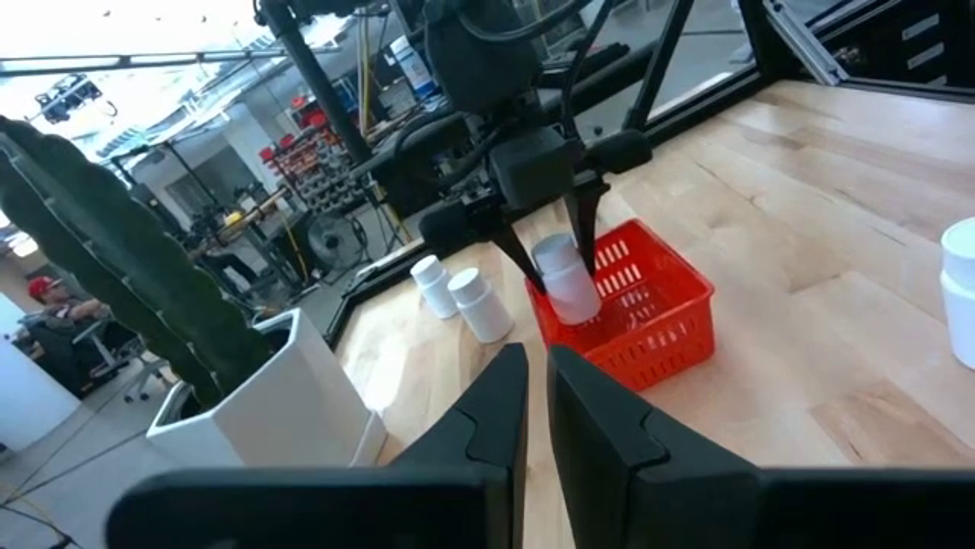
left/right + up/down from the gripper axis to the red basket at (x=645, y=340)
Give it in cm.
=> 8.9 cm to the right and 9.2 cm down
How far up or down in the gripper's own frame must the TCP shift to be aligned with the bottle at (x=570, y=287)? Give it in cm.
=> 9.0 cm down
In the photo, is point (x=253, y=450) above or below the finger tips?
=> below
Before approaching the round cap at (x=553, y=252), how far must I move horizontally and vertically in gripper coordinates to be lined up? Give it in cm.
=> 4.0 cm to the right and 6.3 cm down
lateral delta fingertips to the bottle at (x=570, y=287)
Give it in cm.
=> 5.4 cm to the right
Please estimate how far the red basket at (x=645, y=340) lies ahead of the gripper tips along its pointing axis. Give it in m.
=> 0.192 m
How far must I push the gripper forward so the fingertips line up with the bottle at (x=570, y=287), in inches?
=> 11.2 in
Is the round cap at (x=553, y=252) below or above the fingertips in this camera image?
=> above
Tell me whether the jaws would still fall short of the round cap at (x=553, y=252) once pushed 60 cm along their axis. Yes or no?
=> no
